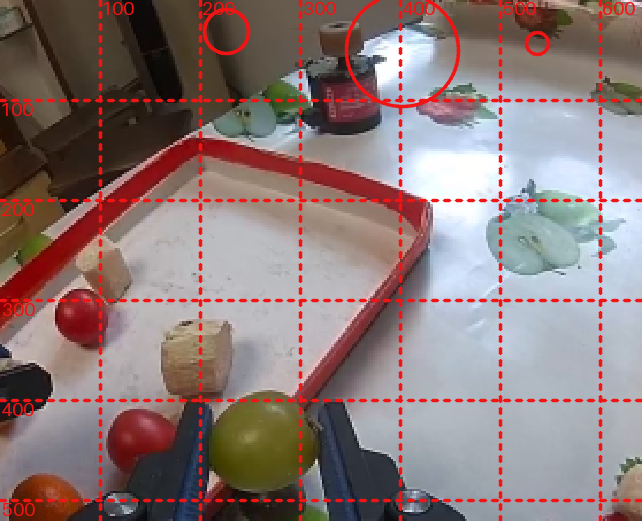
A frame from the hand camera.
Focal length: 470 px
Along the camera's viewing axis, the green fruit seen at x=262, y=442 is 10.1 cm out.
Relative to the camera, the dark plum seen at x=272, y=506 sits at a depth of 15.2 cm.
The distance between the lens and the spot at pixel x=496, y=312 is 23.2 cm.
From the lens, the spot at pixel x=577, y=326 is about 21.6 cm away.
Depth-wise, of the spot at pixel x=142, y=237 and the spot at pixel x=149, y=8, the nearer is the spot at pixel x=142, y=237.
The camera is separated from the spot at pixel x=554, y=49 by 46.9 cm.
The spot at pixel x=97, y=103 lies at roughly 146.8 cm from the camera.
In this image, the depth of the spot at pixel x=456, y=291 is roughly 24.6 cm.
